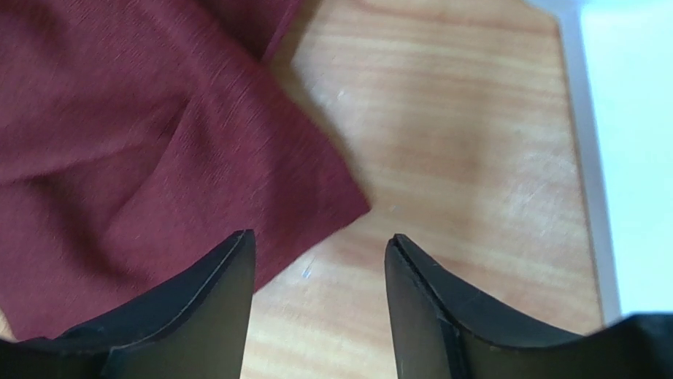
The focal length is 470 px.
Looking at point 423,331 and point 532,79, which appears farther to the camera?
point 532,79

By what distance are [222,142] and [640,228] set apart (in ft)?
0.434

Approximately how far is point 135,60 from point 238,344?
12.0 centimetres

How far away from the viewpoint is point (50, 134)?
0.181 m

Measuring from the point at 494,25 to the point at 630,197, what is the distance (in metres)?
0.066

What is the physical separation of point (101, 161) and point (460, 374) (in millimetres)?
176

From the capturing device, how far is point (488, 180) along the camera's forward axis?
0.164 meters

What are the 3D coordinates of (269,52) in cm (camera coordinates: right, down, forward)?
(-2.3, -4.7, 16.1)

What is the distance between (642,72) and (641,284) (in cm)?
6.2

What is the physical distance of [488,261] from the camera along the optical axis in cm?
17.0

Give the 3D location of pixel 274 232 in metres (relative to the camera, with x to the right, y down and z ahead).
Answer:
(-0.023, 0.016, 0.172)

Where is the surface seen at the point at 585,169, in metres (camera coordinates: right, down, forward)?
(0.079, -0.006, 0.152)

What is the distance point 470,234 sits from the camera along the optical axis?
0.170 metres

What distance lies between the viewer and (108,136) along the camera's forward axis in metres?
0.179

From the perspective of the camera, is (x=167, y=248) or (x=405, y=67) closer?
(x=405, y=67)

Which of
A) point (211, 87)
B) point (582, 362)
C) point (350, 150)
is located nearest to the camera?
point (582, 362)

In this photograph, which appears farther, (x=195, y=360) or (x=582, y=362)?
(x=195, y=360)

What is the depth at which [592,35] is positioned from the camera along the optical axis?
129 millimetres

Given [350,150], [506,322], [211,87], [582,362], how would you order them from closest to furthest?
[582,362] → [506,322] → [211,87] → [350,150]

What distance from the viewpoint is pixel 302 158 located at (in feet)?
0.537

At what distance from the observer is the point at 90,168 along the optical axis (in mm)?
195

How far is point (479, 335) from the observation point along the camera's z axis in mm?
70
